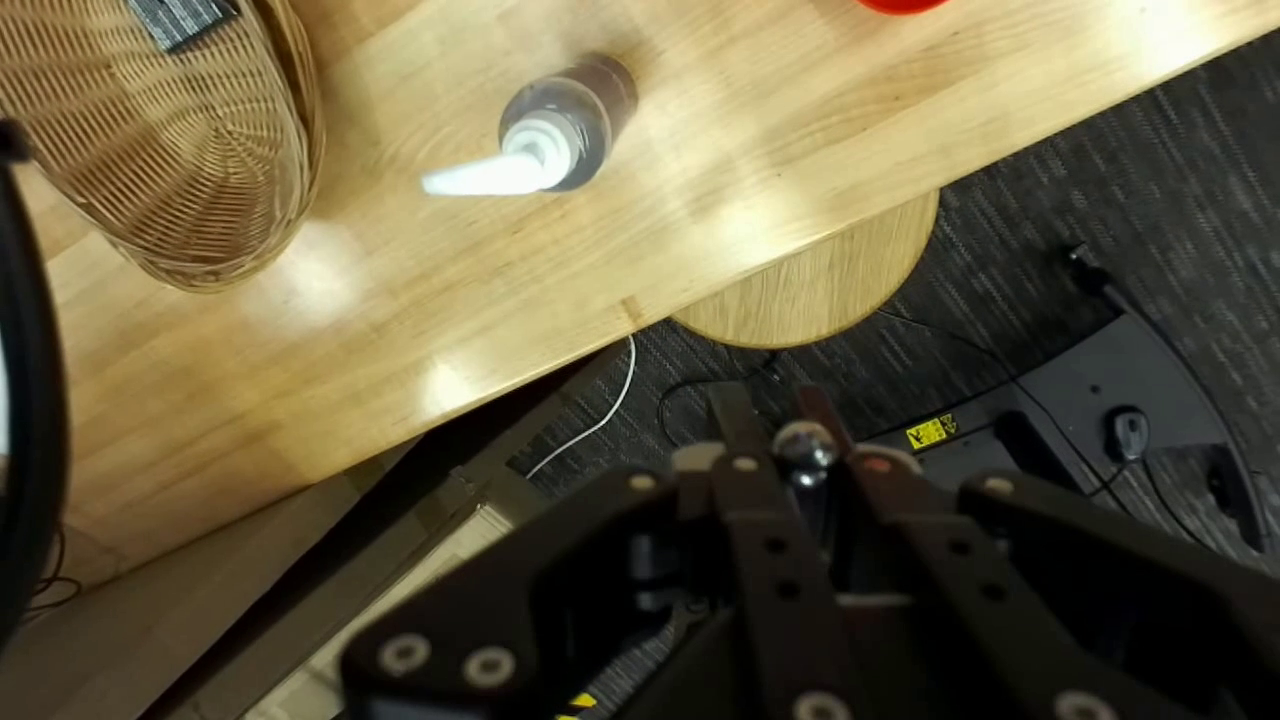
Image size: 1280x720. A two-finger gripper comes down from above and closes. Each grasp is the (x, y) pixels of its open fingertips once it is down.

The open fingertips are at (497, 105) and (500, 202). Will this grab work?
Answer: Yes

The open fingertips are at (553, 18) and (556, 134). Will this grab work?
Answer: No

